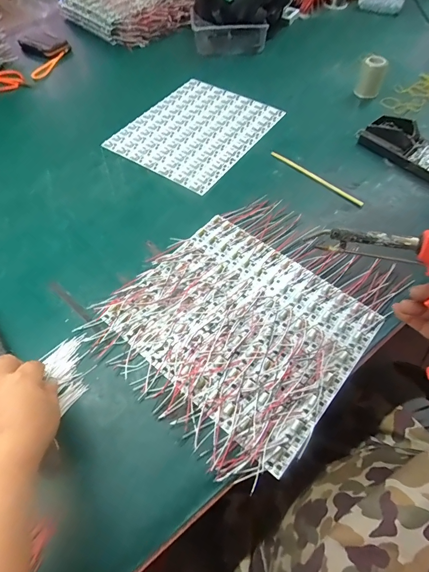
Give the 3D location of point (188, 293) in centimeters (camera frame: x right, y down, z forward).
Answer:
(-3.5, 1.1, 46.8)

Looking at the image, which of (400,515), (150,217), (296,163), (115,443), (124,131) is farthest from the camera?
(124,131)

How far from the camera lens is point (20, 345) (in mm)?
440

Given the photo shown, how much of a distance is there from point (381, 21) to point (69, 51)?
2.865 feet

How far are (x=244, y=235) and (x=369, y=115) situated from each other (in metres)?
0.431

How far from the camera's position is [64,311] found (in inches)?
18.38

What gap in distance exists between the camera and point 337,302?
46.6 cm

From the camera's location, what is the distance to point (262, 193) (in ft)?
1.888

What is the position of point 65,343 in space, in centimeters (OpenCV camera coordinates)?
(-19.2, 7.4, 44.0)

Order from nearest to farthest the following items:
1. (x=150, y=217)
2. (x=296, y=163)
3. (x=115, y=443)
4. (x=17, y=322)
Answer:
(x=115, y=443), (x=17, y=322), (x=150, y=217), (x=296, y=163)

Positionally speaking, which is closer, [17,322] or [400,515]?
[400,515]

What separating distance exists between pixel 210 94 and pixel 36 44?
0.476 meters

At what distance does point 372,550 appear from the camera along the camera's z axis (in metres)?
0.271

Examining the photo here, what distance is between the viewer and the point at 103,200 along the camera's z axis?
587mm

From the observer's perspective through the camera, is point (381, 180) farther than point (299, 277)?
Yes

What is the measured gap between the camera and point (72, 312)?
465mm

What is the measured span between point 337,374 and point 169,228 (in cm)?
32.6

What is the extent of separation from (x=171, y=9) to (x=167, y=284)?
2.754 feet

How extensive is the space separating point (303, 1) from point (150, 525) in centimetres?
122.6

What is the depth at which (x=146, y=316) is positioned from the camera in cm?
45.5

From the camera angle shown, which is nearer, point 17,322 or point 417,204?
point 17,322

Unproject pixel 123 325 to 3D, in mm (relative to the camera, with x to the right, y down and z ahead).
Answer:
(-120, 51, 448)

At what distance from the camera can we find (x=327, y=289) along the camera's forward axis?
475 millimetres
